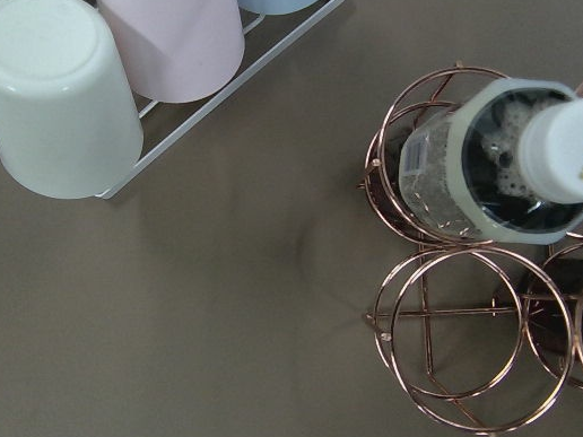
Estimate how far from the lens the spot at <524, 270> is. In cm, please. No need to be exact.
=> Estimated at 36 cm.
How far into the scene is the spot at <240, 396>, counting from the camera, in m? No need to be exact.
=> The depth is 0.36 m.
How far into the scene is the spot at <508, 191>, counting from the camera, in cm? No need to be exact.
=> The camera is 19 cm from the spot at <508, 191>.
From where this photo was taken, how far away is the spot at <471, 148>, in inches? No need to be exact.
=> 8 in.
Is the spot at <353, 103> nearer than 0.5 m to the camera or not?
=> Yes
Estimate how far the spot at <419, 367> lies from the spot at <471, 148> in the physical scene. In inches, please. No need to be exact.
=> Around 8 in, point to point.
